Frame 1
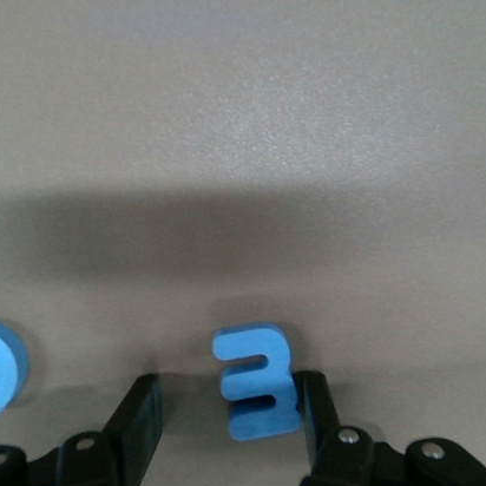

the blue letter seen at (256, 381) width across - 2 cm.
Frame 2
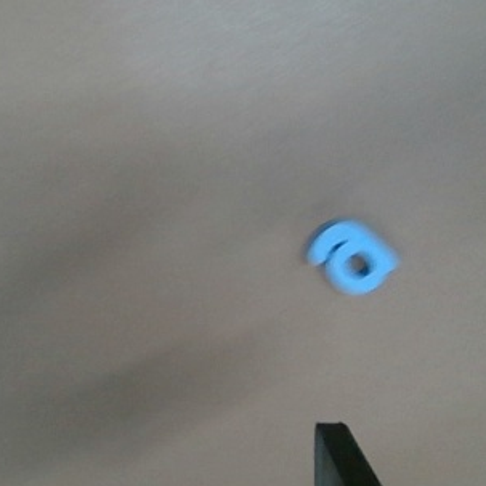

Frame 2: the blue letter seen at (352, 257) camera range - 26 cm.
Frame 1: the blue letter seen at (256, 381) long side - 4 cm.
